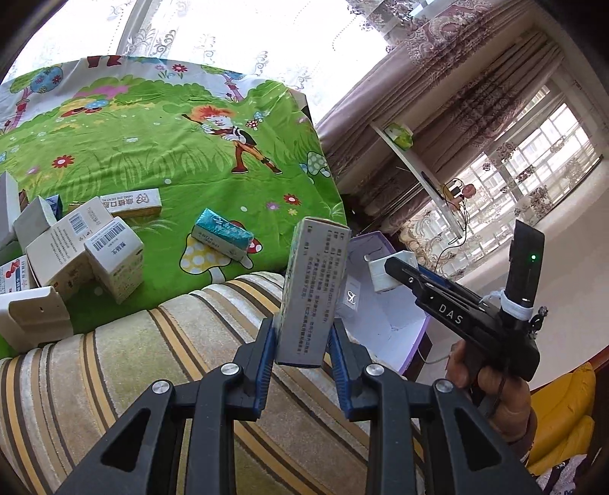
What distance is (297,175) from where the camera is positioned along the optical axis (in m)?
0.450

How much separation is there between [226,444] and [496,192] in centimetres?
191.3

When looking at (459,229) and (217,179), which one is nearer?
(217,179)

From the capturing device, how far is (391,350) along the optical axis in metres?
0.464

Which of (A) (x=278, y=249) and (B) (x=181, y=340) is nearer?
(B) (x=181, y=340)

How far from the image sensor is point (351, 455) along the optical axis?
11.0cm

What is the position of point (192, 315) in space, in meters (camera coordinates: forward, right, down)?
(0.165, -0.083, 0.040)

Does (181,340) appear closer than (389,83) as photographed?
Yes

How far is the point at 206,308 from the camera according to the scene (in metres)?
0.175

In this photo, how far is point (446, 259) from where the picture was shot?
1.496 metres

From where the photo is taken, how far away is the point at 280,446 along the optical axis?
0.104 meters

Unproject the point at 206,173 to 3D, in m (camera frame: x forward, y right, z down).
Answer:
(0.328, -0.146, -0.140)

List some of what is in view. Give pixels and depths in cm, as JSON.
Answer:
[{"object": "tall printed carton", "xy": [310, 289], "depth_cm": 10.6}]

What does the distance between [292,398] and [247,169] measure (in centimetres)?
37.0

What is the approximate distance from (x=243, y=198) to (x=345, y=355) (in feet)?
1.016

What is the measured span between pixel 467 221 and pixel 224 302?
5.959 ft

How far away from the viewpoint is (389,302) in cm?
55.5

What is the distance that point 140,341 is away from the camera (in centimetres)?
12.9
